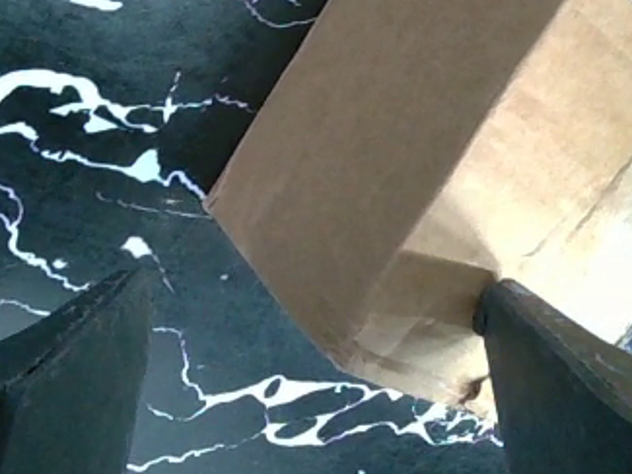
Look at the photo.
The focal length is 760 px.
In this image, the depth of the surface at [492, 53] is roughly 0.13 metres.
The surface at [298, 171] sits 0.16 metres from the camera.
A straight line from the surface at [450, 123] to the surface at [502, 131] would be 0.01 metres long.
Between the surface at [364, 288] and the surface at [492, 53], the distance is 0.05 metres.
